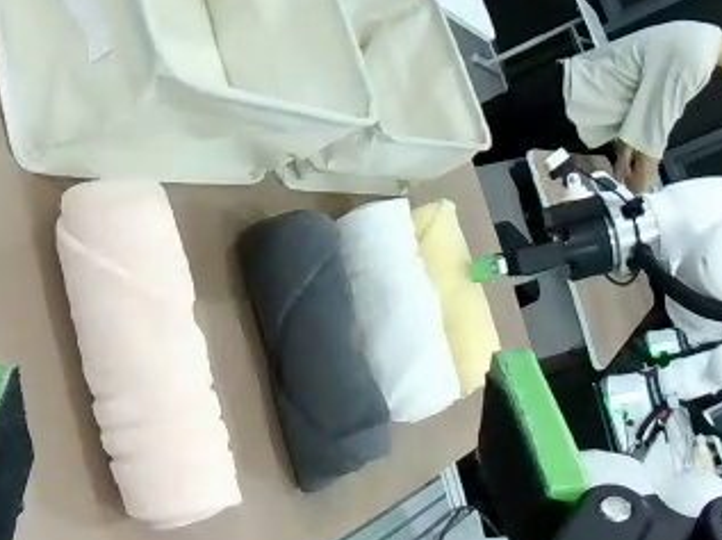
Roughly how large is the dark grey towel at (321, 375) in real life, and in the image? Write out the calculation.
Real size ≈ 20.9 cm
Edge pixels: (277, 216), (349, 473)
Size in the image = √((349 − 277)² + (473 − 216)²) = 267 px
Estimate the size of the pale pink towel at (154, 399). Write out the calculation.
Real size ≈ 21.6 cm
Edge pixels: (105, 180), (183, 525)
Size in the image = √((183 − 105)² + (525 − 180)²) = 354 px
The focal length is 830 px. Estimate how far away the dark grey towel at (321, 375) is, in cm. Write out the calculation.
Distance = focal length × real size / size in the image = 830 × 20.9 / 267 = 65.0 cm
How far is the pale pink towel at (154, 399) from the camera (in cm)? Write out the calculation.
Distance = focal length × real size / size in the image = 830 × 21.6 / 354 = 50.6 cm
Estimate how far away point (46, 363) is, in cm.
48.2
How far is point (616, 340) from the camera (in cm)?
207.3
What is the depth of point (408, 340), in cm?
73.0
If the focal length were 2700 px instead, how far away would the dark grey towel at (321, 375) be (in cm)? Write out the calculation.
Distance = focal length × real size / size in the image = 2700 × 20.9 / 267 = 211.3 cm
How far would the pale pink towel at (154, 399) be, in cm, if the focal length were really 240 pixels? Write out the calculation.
Distance = focal length × real size / size in the image = 240 × 21.6 / 354 = 14.6 cm
